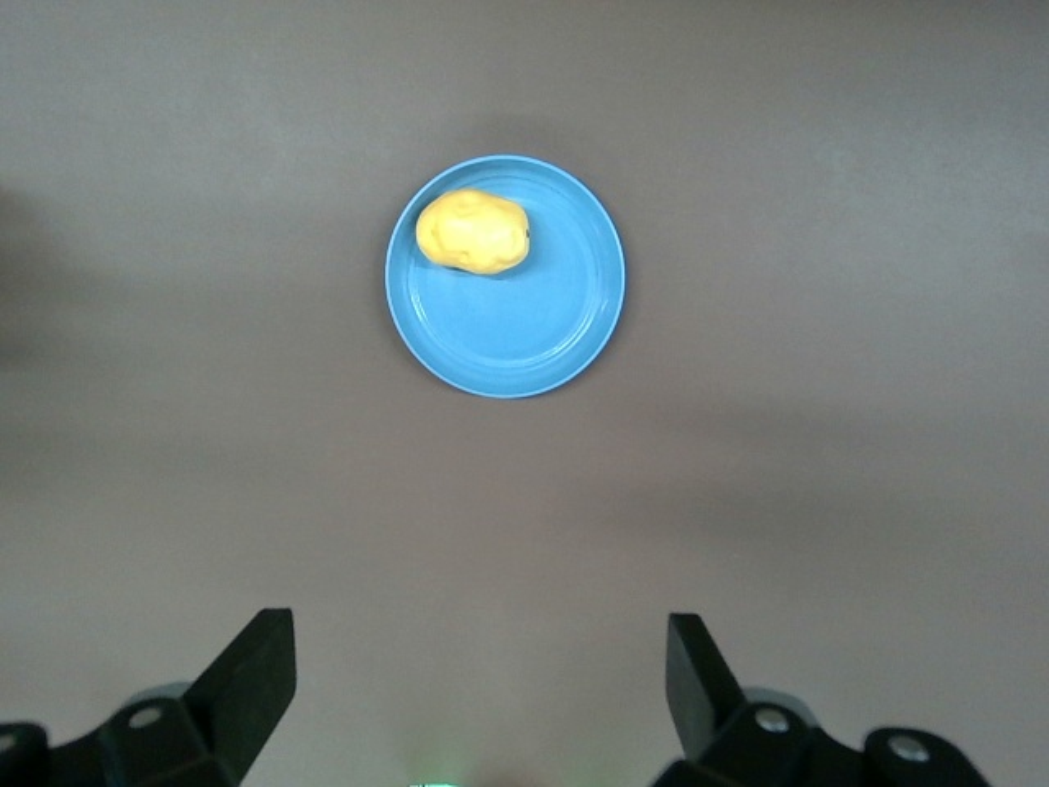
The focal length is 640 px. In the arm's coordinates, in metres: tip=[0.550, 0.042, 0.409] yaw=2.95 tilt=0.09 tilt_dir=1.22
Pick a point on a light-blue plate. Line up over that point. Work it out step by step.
Light-blue plate: pixel (512, 335)
Where the gripper would land: (518, 371)
Offset right in the picture: about -0.005 m
Offset up in the picture: about 0.032 m
Picture right, in the arm's axes = (cos(yaw), sin(yaw)) = (cos(2.95), sin(2.95)) = (-0.982, 0.190)
Picture up, in the arm's axes = (-sin(yaw), cos(yaw)) = (-0.190, -0.982)
Move = offset right * picture right + offset up * picture up = -0.005 * (-0.982, 0.190) + 0.032 * (-0.190, -0.982) = (-0.001, -0.032) m
Goal = tip + move = (0.550, 0.042) + (-0.001, -0.032) = (0.549, 0.010) m
Distance to move = sqrt((-0.001)^2 + (-0.032)^2) = 0.032 m
Already lined up (within 0.02 m)? 0.032 >= 0.02, so no
